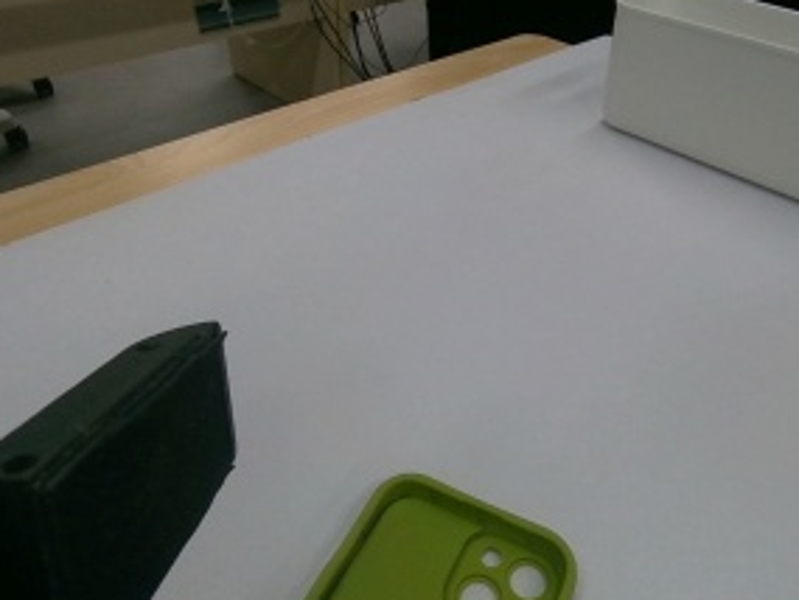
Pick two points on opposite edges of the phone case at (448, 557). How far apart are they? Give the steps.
Real size ≈ 7.9 cm
Opposite edges: (335, 557), (570, 557)
Size in the image = 570 − 335 = 235 px
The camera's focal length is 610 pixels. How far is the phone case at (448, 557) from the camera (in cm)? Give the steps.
Depth = focal length × real size ÷ size in the image = 610 × 7.9 ÷ 235 = 20.5 cm
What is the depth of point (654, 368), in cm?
29.2
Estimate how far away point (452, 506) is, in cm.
22.3
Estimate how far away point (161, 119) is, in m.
1.785
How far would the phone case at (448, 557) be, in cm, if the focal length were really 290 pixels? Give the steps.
Depth = focal length × real size ÷ size in the image = 290 × 7.9 ÷ 235 = 9.7 cm
